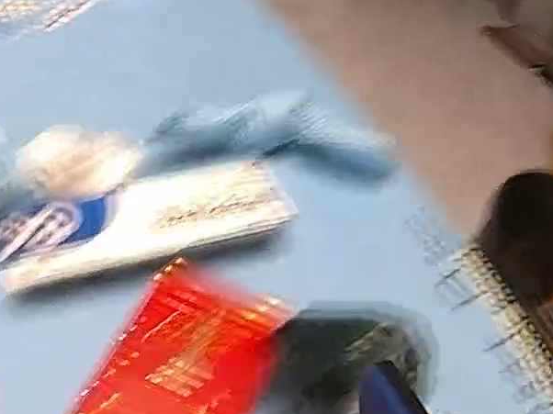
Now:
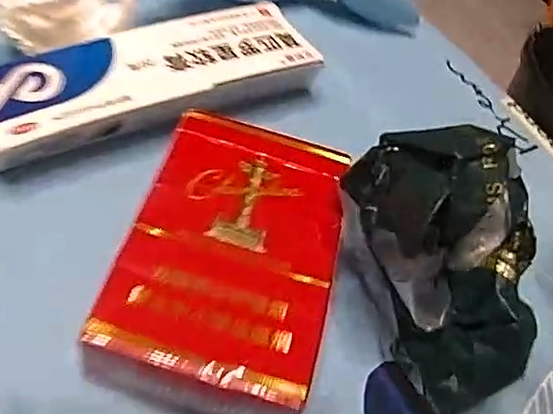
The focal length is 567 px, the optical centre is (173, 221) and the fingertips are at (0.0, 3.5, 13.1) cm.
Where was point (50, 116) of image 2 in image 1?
[60, 259]
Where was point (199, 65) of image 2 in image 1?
[185, 222]
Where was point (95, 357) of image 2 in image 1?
out of view
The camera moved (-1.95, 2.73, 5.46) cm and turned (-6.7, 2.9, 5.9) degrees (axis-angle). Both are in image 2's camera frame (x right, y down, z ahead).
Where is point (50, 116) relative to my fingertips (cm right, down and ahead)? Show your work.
In image 1: (60, 259)
Lens distortion: small
Without the rotation = (60, 259) rotated by (6.7, -2.9, -5.9) degrees = (31, 206)
Shift in y = 206 - 116 = 90 px
Pixels from centre = 206 - 221 = -15 px
Depth = (focal length × move down - pixels from centre × move ahead) / shift = (567 × 2.73 - (-15) × 5.46) / 90 = (1547.91 - (-81.9)) / 90 = 1629.81 / 90 = 18.1 cm
Right of the camera ≈ -4.0 cm
Down from the camera ≈ -3.5 cm
From the fingertips = (right, down, depth) - fingertips = (-4.0, -3.5, 18.1) - (0.0, 3.5, 13.1) = (-4.0, -7.0, 5.0) cm
Would closing now pinch that exact spot? no
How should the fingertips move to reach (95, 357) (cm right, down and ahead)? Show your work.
In image 1: out of view, so can't triangulate
Estimated depth ≈ 13.4 cm
Right of the camera = (x - centre x) × depth / focal length = (95 - 173) × 13.4 / 567 = -1.8 cm
Down from the camera = (y - centre y) × depth / focal length = (357 - 221) × 13.4 / 567 = 3.2 cm
From the fingertips = (right, down, depth) - fingertips = (-1.8, 3.2, 13.4) - (0.0, 3.5, 13.1) = (-1.8, -0.3, 0.3) cm
Would closing now pinch that exact spot? yes
